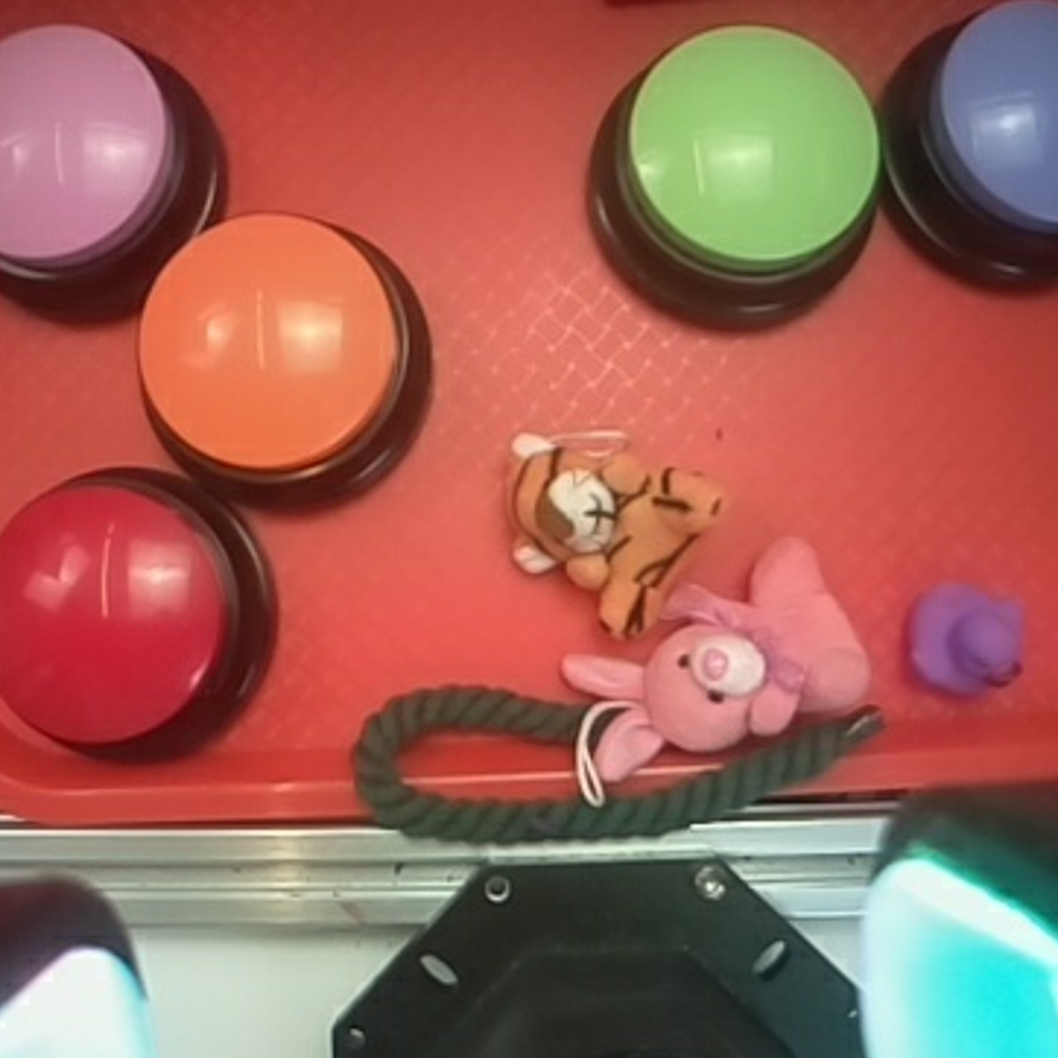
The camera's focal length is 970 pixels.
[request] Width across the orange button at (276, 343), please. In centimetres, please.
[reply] roughly 8.0 centimetres
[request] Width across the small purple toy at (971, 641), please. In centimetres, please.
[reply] roughly 3.1 centimetres
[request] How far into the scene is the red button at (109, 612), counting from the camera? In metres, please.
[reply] roughly 0.256 metres
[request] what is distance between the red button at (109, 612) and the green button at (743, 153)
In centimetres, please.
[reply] roughly 21.1 centimetres
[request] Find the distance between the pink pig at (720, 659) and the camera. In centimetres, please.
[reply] roughly 26.1 centimetres
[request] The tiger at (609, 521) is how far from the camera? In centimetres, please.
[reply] roughly 26.0 centimetres
